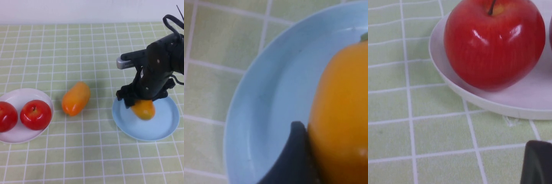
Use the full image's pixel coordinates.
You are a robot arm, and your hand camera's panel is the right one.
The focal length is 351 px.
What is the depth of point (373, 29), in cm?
41.0
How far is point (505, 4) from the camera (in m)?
0.28
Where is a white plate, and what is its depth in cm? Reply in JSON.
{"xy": [524, 102], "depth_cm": 29.7}
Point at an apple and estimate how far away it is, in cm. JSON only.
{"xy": [493, 39], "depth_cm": 26.2}
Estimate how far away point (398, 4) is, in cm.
44.8
